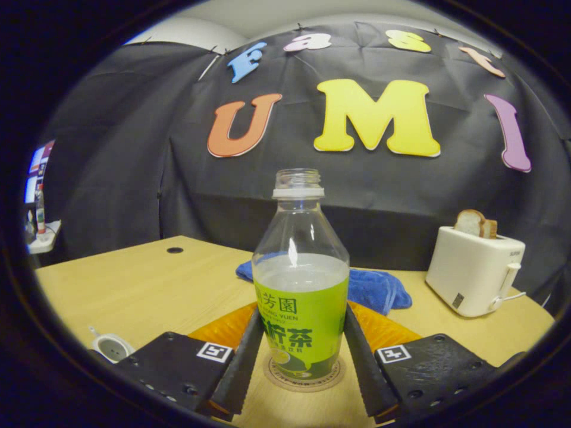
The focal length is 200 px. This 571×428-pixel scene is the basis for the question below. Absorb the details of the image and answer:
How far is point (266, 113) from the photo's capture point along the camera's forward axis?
1.969 ft

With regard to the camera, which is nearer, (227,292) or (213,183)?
(227,292)

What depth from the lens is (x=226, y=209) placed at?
66.4cm

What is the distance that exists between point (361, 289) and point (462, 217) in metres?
0.26

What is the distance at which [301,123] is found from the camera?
1.715ft

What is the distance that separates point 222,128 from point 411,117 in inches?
27.78

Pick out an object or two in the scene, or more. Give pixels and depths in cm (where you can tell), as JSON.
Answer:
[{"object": "blue cloth", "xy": [371, 288], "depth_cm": 25.3}, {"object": "toaster", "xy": [475, 270]}, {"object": "coaster", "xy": [282, 378]}]

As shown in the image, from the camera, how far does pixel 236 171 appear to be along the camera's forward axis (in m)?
0.65

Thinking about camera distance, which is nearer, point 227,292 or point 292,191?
point 292,191

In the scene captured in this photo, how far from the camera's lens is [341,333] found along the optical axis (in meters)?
0.11

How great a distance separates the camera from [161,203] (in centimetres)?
91.1

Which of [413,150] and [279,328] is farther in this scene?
[413,150]

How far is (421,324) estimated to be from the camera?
0.18m

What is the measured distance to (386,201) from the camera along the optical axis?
399 mm

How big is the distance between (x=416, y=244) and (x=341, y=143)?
34.7cm

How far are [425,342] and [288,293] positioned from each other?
7.9 cm

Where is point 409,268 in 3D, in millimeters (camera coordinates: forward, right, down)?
(392, 309, 156)

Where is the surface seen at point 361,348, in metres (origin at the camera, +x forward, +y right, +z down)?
(0.069, 0.036, 0.078)
